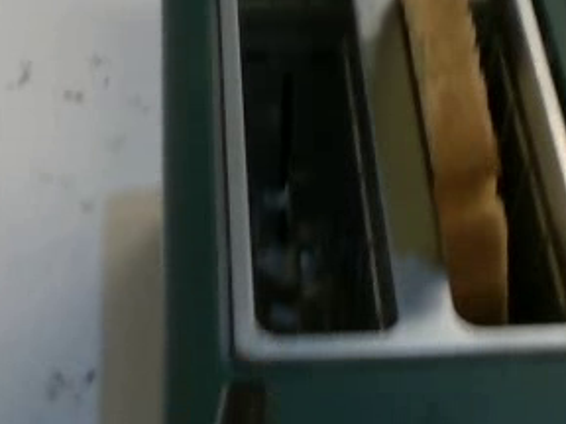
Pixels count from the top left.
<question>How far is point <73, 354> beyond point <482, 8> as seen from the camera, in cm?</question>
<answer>10.3 centimeters.</answer>
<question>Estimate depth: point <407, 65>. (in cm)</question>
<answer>34.3 centimeters.</answer>
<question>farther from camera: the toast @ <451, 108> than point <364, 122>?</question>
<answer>No.</answer>
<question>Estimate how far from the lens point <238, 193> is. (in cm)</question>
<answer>31.3 centimeters.</answer>
